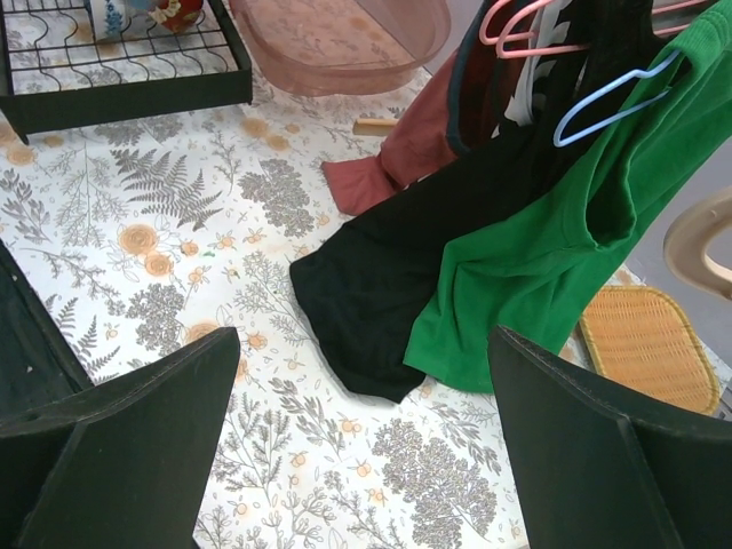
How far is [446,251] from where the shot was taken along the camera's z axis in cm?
52.1

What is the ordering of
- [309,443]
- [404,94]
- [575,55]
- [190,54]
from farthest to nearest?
[404,94] → [190,54] → [309,443] → [575,55]

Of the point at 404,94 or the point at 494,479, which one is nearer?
the point at 494,479

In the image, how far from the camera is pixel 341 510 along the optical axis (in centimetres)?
44.3

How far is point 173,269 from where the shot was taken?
511 millimetres

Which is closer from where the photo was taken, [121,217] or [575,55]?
[575,55]

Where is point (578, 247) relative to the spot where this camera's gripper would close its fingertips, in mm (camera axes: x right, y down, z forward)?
(190, -48, 250)

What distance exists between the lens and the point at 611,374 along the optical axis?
1.960ft

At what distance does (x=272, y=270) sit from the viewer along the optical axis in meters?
0.545

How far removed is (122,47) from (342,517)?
665mm

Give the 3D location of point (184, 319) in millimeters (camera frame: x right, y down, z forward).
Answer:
(-198, 44, 488)

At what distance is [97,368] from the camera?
0.441m

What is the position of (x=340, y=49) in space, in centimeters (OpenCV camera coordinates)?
(-4.6, -40.3, 78.3)

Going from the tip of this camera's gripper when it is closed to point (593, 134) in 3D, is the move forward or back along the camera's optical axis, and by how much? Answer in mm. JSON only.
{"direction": "forward", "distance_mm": 209}

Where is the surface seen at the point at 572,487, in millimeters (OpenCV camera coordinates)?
(41, 41, 88)

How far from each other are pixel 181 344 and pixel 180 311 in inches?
1.51

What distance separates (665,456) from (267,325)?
47.6 cm

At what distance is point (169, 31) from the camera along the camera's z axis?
645mm

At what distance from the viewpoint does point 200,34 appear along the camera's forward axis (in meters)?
0.662

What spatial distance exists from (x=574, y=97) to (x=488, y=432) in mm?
366

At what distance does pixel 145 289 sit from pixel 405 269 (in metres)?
0.296

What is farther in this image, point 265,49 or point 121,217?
point 265,49

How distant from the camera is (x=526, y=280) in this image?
531mm

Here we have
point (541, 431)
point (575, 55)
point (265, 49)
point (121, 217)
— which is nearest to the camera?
point (541, 431)

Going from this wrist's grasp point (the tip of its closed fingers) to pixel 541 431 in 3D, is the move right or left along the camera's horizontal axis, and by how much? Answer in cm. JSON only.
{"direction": "right", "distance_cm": 4.2}

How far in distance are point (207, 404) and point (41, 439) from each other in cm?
6.2

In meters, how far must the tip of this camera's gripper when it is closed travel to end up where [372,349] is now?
0.355
